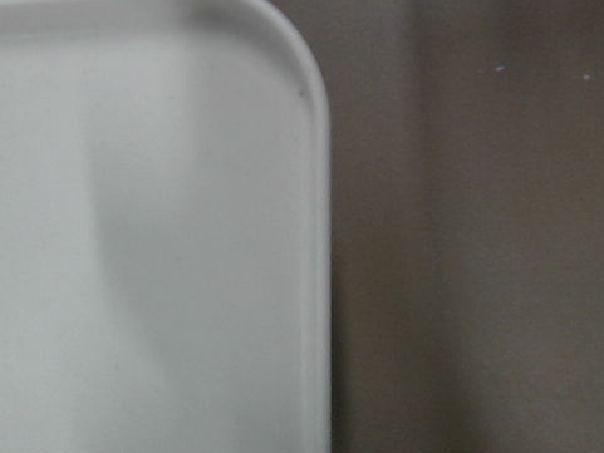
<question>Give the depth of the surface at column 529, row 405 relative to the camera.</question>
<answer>29.1 centimeters.</answer>
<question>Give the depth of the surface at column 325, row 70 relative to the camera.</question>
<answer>28.5 centimeters.</answer>
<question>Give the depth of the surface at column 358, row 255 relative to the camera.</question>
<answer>29.5 centimeters.</answer>
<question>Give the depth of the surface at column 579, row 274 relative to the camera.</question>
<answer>27.9 centimeters.</answer>
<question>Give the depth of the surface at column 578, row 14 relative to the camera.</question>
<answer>26.3 centimeters.</answer>
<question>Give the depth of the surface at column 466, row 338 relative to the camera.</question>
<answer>29.2 centimeters.</answer>
